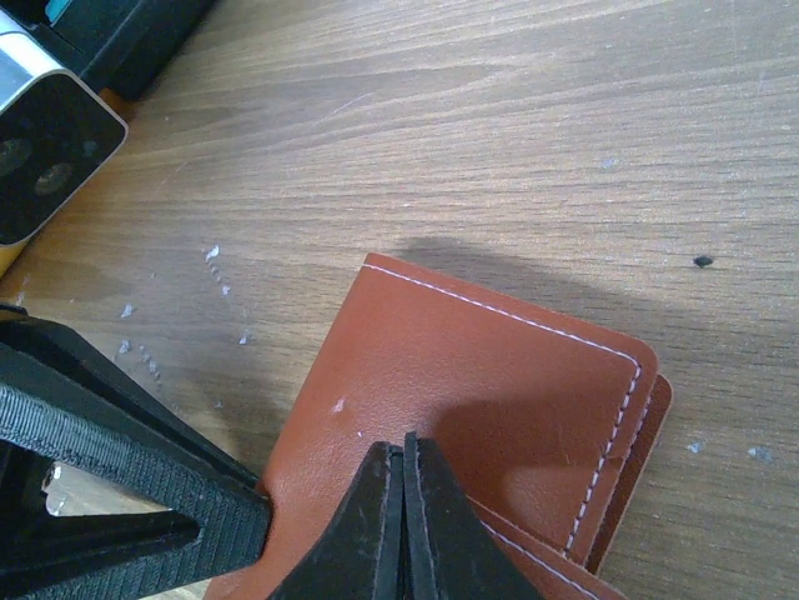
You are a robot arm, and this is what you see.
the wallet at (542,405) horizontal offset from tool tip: 2.7 cm to the right
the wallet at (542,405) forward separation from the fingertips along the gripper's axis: 0.6 cm
